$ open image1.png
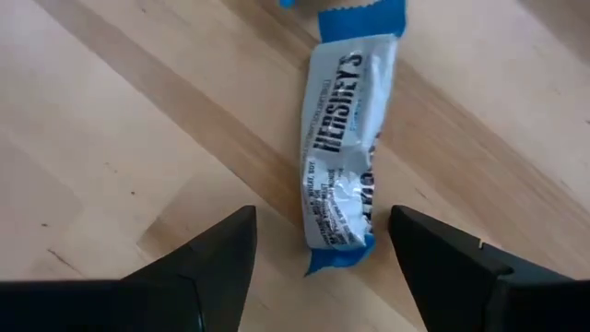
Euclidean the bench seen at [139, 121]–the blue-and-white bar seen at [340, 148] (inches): 2.8
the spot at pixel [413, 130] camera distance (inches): 4.2
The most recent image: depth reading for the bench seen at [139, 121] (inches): 4.1
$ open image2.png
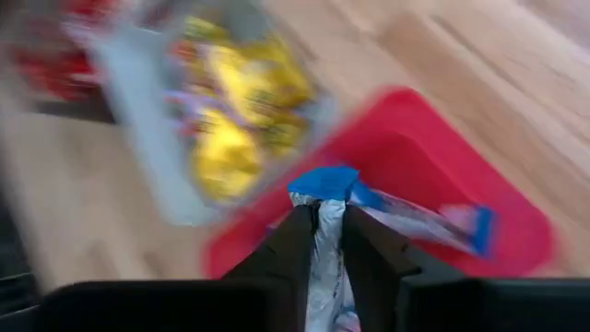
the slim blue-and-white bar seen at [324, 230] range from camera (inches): 4.0
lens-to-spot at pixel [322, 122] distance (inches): 10.1
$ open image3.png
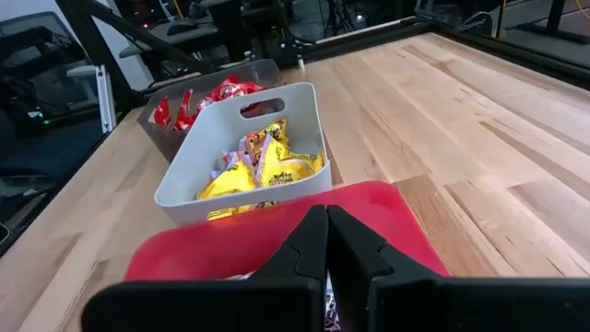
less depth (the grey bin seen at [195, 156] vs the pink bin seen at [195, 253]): pink bin
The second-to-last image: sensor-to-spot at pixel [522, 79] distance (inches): 8.5
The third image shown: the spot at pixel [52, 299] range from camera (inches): 10.8
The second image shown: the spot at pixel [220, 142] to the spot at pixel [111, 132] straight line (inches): 8.0
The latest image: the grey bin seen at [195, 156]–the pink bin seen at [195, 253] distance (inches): 4.8
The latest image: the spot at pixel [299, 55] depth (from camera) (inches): 26.5
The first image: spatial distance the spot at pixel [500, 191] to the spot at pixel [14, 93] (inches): 7.0
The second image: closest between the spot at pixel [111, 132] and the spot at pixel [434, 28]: spot at pixel [434, 28]
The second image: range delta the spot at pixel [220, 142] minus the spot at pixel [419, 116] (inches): 2.0
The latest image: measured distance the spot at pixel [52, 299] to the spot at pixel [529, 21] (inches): 158.2
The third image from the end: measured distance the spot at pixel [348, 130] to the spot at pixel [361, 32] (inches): 1.1
